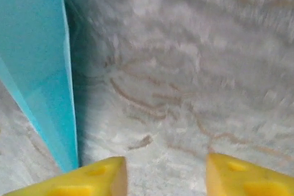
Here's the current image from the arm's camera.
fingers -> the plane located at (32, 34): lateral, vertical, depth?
Left: 99 mm, up: 1 mm, forward: 130 mm

